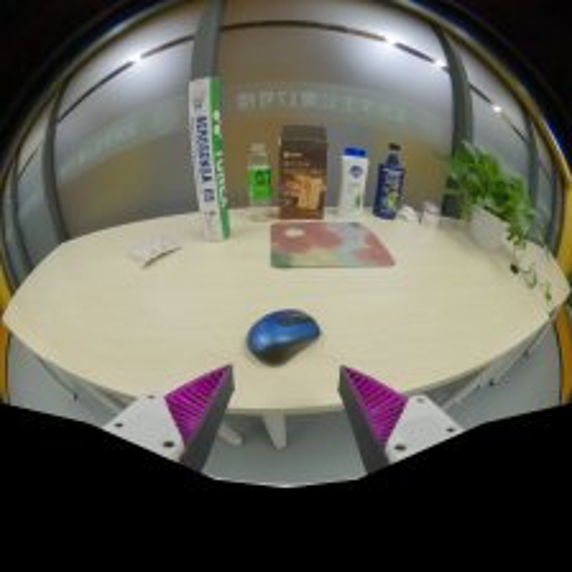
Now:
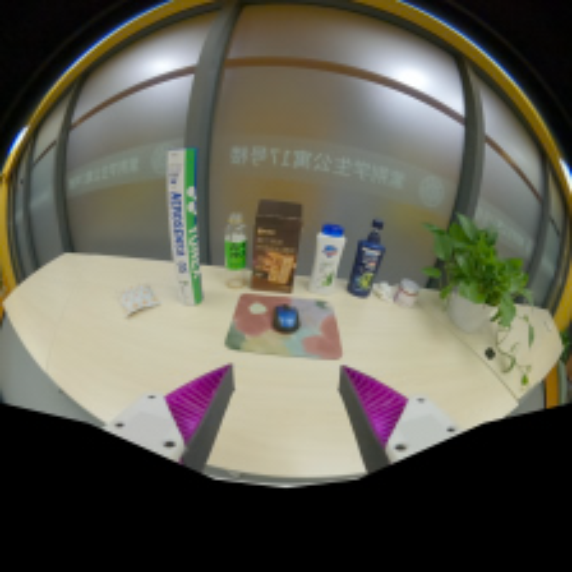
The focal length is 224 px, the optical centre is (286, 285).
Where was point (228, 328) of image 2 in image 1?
[269, 251]
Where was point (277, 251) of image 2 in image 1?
[305, 174]
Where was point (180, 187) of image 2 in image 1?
[205, 111]
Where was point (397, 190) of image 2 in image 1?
[401, 124]
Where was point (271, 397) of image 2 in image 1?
[343, 305]
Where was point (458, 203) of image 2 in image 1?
[456, 136]
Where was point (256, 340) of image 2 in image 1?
[305, 257]
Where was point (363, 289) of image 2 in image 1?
[390, 211]
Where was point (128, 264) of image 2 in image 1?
[135, 227]
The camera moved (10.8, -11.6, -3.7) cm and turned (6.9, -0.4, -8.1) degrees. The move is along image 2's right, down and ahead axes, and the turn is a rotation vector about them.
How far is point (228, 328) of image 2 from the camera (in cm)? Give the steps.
Match in image 1: (269, 251)
Lens distortion: small
Without the rotation = (269, 251) rotated by (-6.9, 0.4, 8.1) degrees = (274, 276)
Shift in y = 276 - 328 = -52 px
Pixels from centre = 276 - 285 = -9 px
Depth = (focal length · move down - pixels from centre · move ahead) / shift = (224 · (-11.6) - (-9) · (-3.7)) / (-52) = (-2598.4 - 33.3) / (-52) = -2631.7 / (-52) = 50.6 cm
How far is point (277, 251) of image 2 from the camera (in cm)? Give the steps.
Match in image 1: (305, 174)
Lens distortion: too large to triangulate
Depth by eye ≈ 57.1 cm
